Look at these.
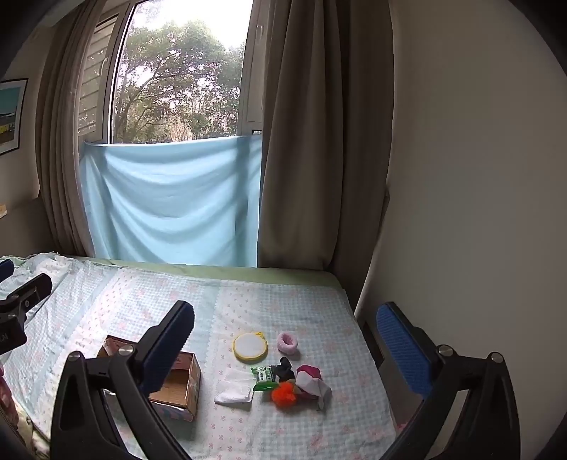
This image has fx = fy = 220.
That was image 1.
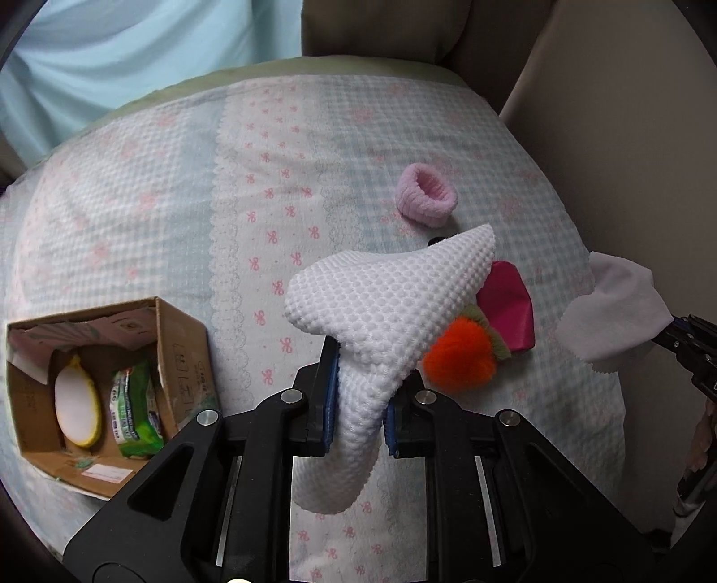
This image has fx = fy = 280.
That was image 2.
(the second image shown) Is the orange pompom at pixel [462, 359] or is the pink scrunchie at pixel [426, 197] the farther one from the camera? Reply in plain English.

The pink scrunchie is further away.

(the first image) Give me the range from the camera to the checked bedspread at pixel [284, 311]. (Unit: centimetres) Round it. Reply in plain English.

About 80 cm from the camera.

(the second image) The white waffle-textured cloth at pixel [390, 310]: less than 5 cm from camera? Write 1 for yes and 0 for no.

0

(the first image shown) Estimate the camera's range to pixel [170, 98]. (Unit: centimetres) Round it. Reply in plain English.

About 88 cm.

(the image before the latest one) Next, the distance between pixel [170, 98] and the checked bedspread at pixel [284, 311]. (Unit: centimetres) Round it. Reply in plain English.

I'd say 122 cm.

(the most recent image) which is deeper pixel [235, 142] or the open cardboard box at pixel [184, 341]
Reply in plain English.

The more distant is pixel [235, 142].

